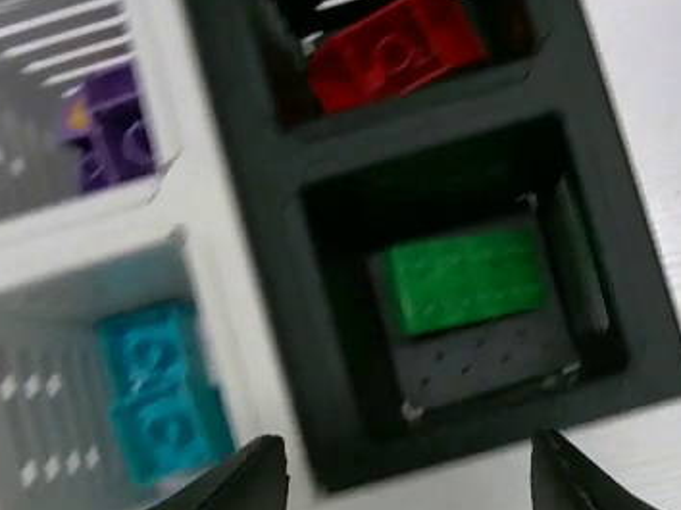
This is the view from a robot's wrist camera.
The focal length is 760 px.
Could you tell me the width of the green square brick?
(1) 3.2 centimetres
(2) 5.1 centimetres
1
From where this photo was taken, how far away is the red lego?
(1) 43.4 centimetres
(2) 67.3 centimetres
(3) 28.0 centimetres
3
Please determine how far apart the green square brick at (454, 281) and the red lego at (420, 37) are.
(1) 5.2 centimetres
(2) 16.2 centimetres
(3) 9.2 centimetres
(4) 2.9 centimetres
3
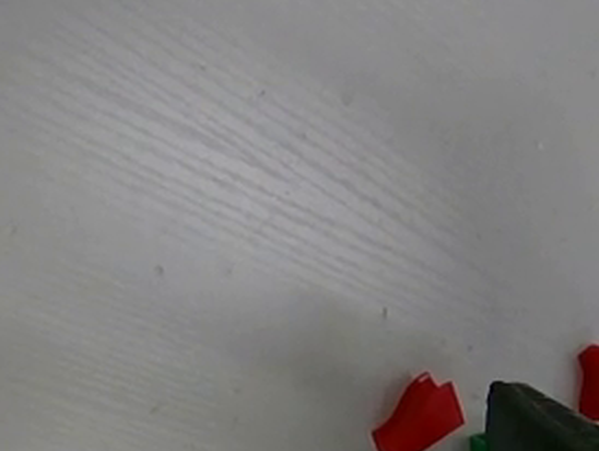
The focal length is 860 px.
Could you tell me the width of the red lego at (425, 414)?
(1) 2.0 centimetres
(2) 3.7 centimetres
1
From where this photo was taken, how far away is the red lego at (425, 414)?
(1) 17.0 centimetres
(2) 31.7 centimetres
2
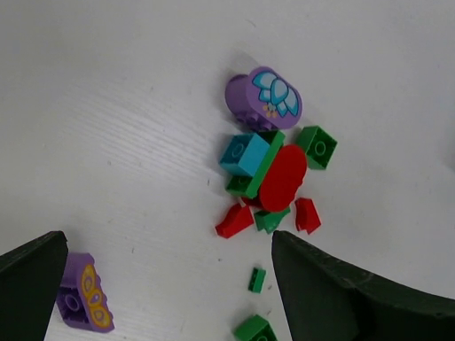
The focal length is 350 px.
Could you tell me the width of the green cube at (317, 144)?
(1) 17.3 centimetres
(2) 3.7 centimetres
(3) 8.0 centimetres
2
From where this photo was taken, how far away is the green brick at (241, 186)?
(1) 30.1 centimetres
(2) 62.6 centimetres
1
